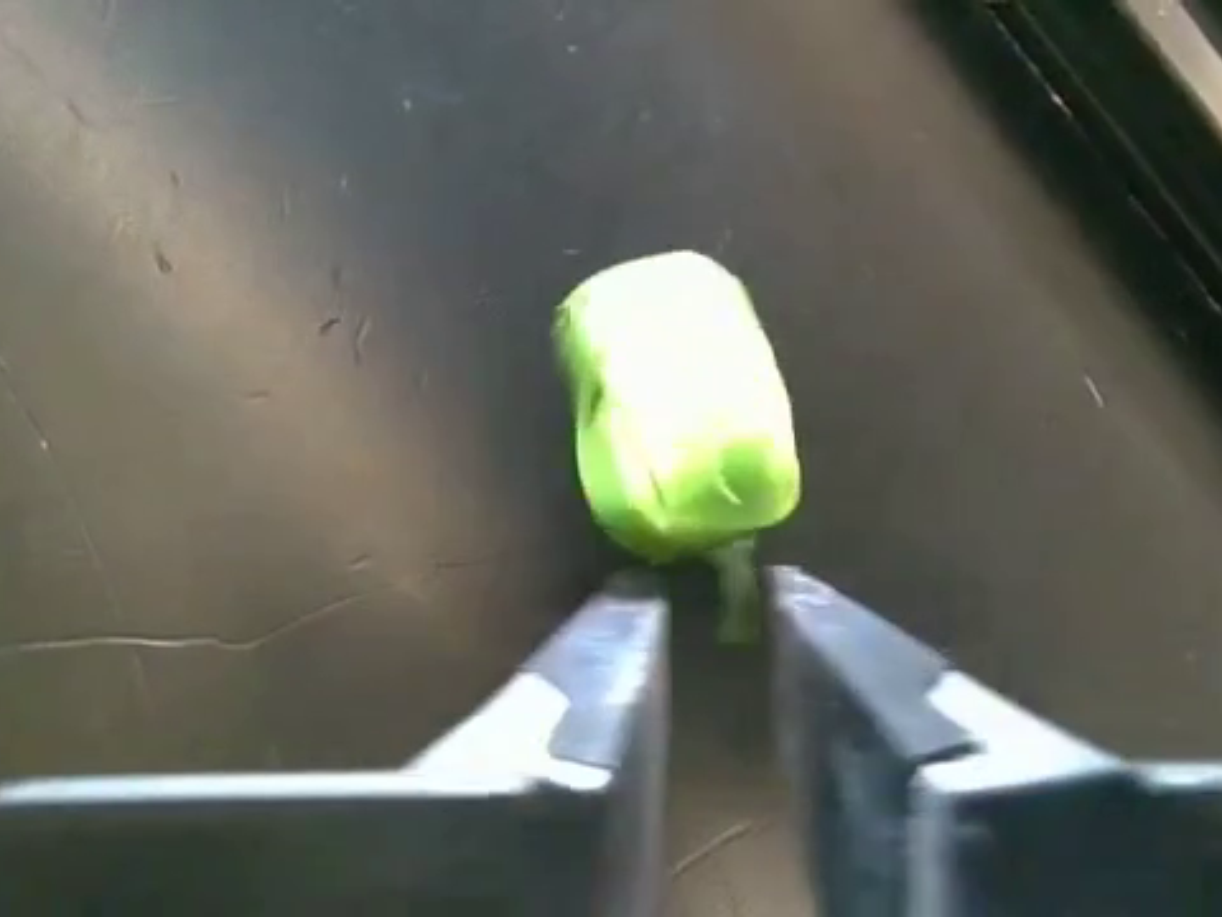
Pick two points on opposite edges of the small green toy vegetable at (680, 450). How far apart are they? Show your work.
Real size ~ 2.6 cm
Endpoints: (579, 469), (792, 431)
Size in pixels = sqrt((792 - 579)**2 + (469 - 431)**2) = 216 px
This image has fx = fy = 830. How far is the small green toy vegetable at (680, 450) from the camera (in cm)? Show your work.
Depth = focal length * real size / size in pixels = 830 * 2.6 / 216 = 10.0 cm
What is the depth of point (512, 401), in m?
0.110
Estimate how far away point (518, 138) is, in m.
0.112
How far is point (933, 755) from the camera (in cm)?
6.1
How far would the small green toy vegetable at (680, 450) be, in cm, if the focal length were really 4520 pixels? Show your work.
Depth = focal length * real size / size in pixels = 4520 * 2.6 / 216 = 54.4 cm
